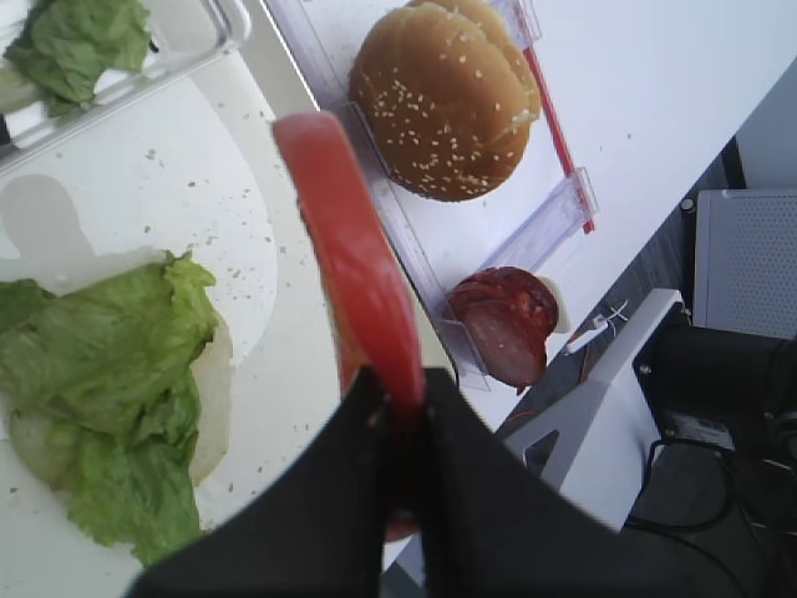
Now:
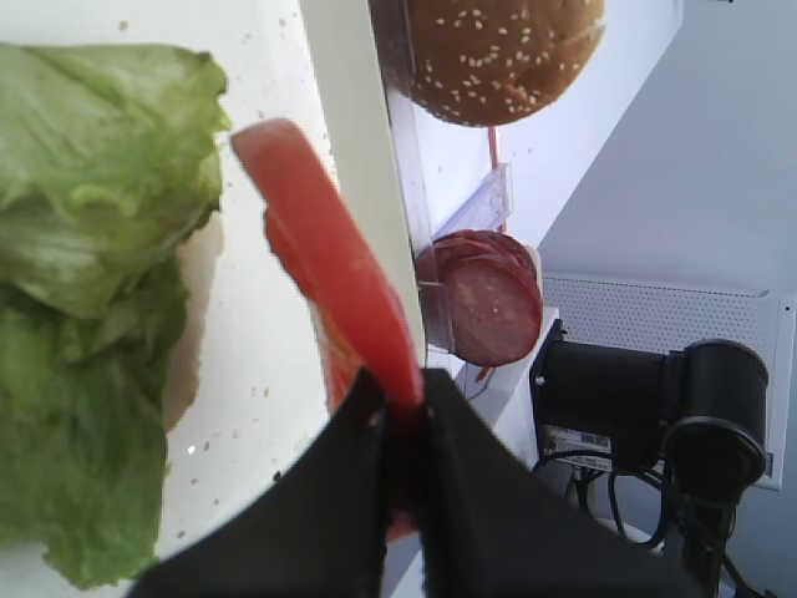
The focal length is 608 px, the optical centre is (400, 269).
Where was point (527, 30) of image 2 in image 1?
[453, 139]
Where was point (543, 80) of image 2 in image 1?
[486, 168]
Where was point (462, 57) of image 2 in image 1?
[414, 164]
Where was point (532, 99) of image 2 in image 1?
[483, 182]
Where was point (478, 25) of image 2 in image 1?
[416, 141]
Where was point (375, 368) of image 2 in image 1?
moved
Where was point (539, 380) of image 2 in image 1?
[645, 370]
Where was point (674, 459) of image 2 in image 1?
[785, 450]
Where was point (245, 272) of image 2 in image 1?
[272, 350]
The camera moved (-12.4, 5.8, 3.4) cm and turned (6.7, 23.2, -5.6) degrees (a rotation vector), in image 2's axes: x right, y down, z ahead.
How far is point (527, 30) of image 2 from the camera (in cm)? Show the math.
In image 1: (453, 139)
Lens distortion: small
With the camera's turn undone = (453, 139) rotated by (-6.7, -23.2, 5.6) degrees = (211, 202)
Parallax in x = 211 - 527 = -316 px
Pixels from centre = 211 - 400 = -189 px
Depth = (focal length * move right - pixels from centre * move ahead) / parallax = (608 * (-12.4) - (-189) * 3.4) / (-316) = (-7539.2 - (-642.6)) / (-316) = -6896.6 / (-316) = 21.8 cm
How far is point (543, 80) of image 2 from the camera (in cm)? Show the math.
In image 1: (486, 168)
Lens distortion: small
With the camera's turn undone = (486, 168) rotated by (-6.7, -23.2, 5.6) degrees = (242, 236)
Parallax in x = 242 - 543 = -301 px
Pixels from centre = 242 - 400 = -158 px
Depth = (focal length * move right - pixels from centre * move ahead) / parallax = (608 * (-12.4) - (-158) * 3.4) / (-301) = (-7539.2 - (-537.2)) / (-301) = -7002 / (-301) = 23.3 cm
